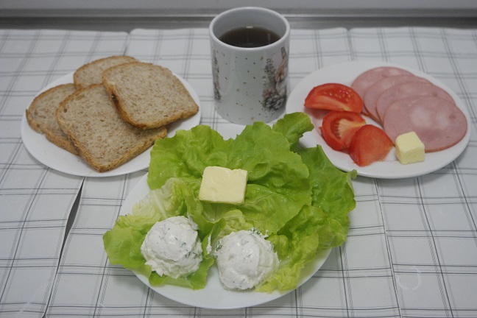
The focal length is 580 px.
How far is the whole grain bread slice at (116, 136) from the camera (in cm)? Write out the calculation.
Endpoints: (83, 88), (133, 158)
Actual size ≈ 8.9 cm
Apparent size = √((133 − 83)² + (158 − 88)²) = 86 px
Depth = focal length × actual size / apparent size = 580 × 8.9 / 86 = 60.0 cm
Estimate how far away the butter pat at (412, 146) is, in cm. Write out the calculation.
Endpoints: (410, 131), (410, 163)
Actual size ≈ 3.2 cm
Apparent size = 163 − 131 = 32 px
Depth = focal length × actual size / apparent size = 580 × 3.2 / 32 = 58.0 cm
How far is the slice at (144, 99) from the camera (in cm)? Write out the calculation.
Endpoints: (102, 75), (198, 111)
Actual size ≈ 10.9 cm
Apparent size = √((198 − 102)² + (111 − 75)²) = 103 px
Depth = focal length × actual size / apparent size = 580 × 10.9 / 103 = 61.4 cm
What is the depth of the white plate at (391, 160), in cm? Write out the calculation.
Endpoints: (286, 104), (470, 135)
Actual size ≈ 20.1 cm
Apparent size = √((470 − 286)² + (135 − 104)²) = 187 px
Depth = focal length × actual size / apparent size = 580 × 20.1 / 187 = 62.3 cm
